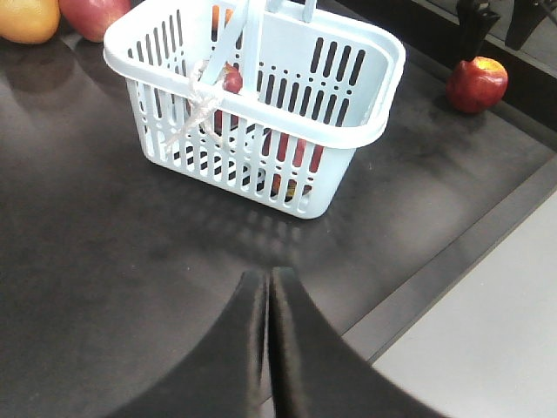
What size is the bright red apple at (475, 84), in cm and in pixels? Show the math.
Physical size ≈ 7.2 cm
Edge pixels: (453, 73), (501, 97)
Size in pixels = √((501 - 453)² + (97 - 73)²) = 54 px
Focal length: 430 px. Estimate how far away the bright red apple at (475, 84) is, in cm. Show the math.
Depth = focal length · physical size / size in pixels = 430 · 7.2 / 54 = 57.3 cm
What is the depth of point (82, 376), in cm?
33.8
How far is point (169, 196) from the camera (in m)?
0.467
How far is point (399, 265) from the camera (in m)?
0.444
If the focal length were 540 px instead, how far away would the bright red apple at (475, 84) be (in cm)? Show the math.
Depth = focal length · physical size / size in pixels = 540 · 7.2 / 54 = 72.0 cm
